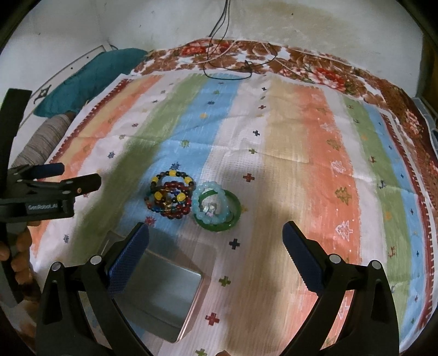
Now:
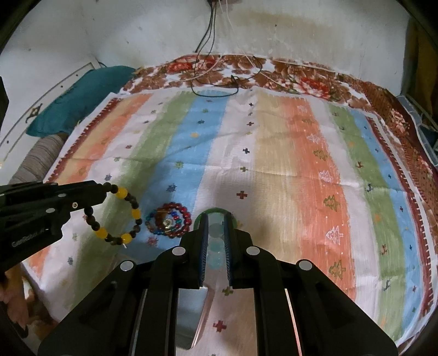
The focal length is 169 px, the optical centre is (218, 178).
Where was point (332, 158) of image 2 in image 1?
[345, 149]
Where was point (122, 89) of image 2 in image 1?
[133, 71]
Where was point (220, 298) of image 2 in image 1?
[216, 288]
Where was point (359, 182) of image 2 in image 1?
[371, 177]
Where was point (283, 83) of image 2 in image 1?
[298, 72]
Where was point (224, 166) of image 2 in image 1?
[231, 147]
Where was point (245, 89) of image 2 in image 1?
[259, 74]
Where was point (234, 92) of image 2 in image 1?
[247, 76]
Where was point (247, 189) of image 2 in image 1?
[255, 172]
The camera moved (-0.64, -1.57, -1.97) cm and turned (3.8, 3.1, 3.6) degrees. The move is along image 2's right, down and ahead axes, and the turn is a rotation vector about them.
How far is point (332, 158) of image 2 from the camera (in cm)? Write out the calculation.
In image 1: (345, 149)
Lens distortion: too large to triangulate
Depth by eye ≈ 35.4 cm
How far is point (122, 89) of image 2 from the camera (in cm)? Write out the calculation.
In image 1: (133, 71)
Lens distortion: too large to triangulate
Depth by eye ≈ 71.1 cm
